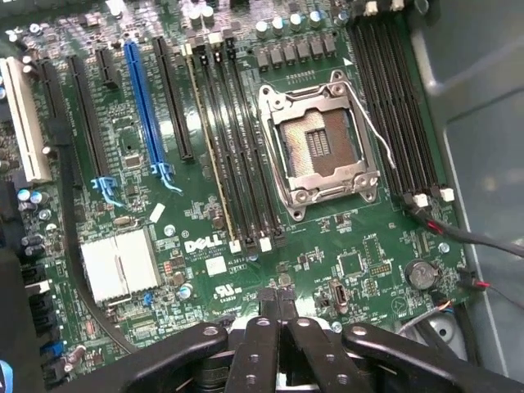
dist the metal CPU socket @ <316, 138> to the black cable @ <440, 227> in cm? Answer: 10.4
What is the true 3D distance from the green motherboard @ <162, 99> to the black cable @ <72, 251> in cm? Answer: 12.6
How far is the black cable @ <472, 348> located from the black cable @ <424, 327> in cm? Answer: 4.5
